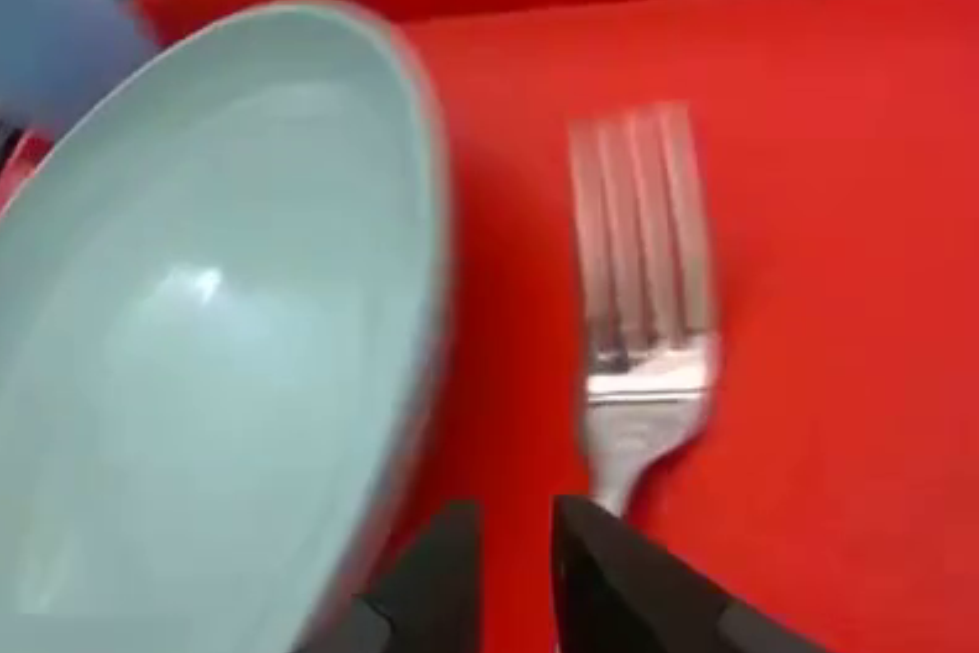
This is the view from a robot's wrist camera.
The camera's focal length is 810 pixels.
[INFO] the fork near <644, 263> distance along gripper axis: 6 cm
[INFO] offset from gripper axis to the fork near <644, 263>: 3 cm right, then 2 cm up
